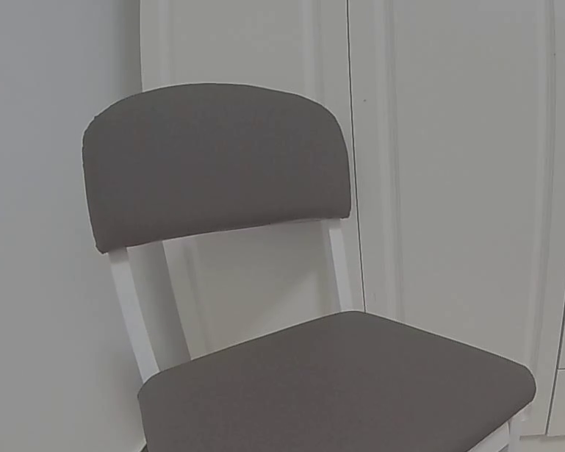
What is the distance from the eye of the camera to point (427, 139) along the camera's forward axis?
643 millimetres

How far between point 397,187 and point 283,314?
0.32 meters

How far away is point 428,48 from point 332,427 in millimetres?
617

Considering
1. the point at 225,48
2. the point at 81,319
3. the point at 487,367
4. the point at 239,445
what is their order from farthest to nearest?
the point at 81,319, the point at 225,48, the point at 487,367, the point at 239,445

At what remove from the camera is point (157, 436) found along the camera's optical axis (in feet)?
1.14

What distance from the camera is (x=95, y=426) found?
772mm

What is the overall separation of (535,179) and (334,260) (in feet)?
1.27

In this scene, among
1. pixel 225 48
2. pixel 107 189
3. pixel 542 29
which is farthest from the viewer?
pixel 225 48

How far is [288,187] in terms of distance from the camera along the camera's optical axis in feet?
1.98

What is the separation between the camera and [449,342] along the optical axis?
0.45 metres

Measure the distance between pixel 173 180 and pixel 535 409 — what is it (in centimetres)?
81.1

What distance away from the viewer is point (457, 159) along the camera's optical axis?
2.070 feet

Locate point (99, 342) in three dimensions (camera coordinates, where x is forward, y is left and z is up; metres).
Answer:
(0.857, 0.433, -0.237)

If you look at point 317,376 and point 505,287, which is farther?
point 505,287

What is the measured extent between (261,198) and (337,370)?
279mm

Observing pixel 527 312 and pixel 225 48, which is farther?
pixel 225 48

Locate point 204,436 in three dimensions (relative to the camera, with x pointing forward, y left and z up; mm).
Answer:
(328, 83, -187)

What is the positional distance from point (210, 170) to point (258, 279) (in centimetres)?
27.1

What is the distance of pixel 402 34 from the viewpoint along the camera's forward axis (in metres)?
0.64

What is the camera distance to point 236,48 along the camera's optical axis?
0.73 m

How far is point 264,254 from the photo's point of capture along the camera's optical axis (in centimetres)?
74.5

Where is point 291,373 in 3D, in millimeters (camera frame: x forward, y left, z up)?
(429, -5, -169)

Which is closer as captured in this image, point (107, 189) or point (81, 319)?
point (107, 189)
